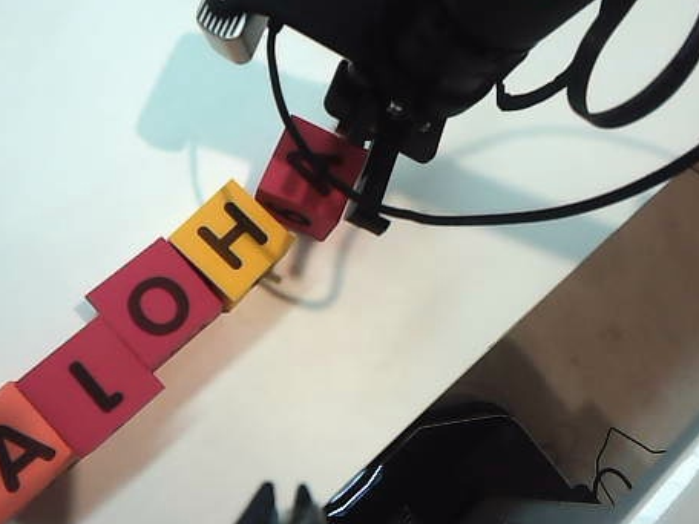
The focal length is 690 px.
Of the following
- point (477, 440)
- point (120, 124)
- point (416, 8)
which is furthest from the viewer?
point (477, 440)

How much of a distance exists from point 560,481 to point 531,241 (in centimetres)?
84.9

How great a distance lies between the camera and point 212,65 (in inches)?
18.03

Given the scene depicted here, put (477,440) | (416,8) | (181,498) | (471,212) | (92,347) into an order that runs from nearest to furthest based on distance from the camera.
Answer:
(416,8)
(92,347)
(181,498)
(471,212)
(477,440)

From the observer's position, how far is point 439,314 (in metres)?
0.458

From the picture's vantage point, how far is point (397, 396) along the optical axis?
442 mm

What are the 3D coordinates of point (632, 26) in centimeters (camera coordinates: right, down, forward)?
(21.8, -18.2, 53.2)

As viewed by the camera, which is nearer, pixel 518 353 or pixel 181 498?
pixel 181 498

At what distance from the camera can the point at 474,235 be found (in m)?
0.473

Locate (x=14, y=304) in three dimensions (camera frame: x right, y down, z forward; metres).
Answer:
(-0.194, 0.024, 0.406)

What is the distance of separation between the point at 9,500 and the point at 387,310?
0.765 feet

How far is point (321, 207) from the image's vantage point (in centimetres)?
40.0

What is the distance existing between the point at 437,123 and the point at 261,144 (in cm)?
16.5

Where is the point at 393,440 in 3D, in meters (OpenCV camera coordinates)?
(0.027, 0.111, 0.436)

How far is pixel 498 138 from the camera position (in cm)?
49.1

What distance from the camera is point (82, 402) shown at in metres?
0.359

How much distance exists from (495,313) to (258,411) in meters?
0.168

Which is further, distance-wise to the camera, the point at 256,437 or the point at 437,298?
the point at 437,298

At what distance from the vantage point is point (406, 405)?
44.3 cm

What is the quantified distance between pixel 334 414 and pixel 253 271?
0.360 ft

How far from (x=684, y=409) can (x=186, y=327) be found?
1.233 metres

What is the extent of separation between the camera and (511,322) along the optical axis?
1.534 ft

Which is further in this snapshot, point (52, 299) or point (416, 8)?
point (52, 299)
